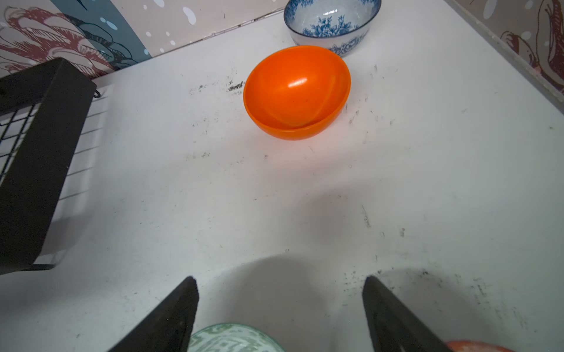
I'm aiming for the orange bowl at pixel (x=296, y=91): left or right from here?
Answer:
right
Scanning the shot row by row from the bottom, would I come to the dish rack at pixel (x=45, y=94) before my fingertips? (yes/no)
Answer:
No
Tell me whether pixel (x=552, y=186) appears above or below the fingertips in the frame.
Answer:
Above
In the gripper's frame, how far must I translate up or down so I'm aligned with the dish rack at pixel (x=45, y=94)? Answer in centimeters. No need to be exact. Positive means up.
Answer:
6
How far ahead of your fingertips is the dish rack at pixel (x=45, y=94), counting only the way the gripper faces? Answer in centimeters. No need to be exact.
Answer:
21
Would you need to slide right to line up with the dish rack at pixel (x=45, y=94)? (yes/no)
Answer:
No
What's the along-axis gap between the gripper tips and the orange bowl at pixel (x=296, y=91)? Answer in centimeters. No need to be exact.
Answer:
20
